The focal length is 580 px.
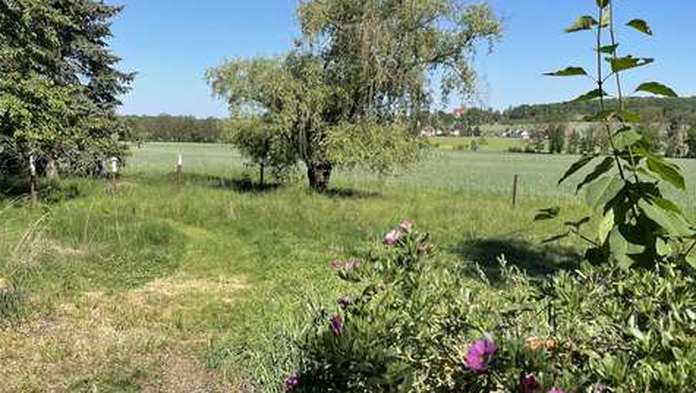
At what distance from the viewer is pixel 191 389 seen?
11.2 ft

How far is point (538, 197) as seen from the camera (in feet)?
60.2

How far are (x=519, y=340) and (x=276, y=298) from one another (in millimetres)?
4184

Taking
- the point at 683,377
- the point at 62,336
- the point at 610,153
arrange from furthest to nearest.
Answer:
the point at 62,336 > the point at 610,153 > the point at 683,377

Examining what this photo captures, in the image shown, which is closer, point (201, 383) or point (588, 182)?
point (588, 182)

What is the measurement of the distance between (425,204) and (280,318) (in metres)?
9.64

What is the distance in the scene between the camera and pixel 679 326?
4.42 feet

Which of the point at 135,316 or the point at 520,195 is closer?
the point at 135,316

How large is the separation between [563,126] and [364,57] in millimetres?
65005

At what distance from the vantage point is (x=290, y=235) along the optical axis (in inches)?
361

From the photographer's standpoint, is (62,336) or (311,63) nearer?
(62,336)

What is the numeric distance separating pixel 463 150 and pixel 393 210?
68412mm

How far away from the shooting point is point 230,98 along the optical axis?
54.3 feet

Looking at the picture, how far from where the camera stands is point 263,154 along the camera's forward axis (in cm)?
1672

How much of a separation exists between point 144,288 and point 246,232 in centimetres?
342

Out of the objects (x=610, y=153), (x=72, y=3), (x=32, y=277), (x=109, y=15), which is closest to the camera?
(x=610, y=153)

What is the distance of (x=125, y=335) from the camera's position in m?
4.44

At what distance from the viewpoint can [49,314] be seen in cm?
486

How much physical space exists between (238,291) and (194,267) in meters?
1.16

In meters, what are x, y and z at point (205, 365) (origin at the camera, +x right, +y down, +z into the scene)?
(-0.90, 1.07, 3.75)

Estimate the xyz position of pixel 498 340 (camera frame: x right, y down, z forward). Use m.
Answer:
(0.37, 0.35, 1.42)

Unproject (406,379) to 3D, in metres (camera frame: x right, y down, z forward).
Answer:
(0.14, 0.44, 1.42)

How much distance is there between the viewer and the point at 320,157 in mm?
15723
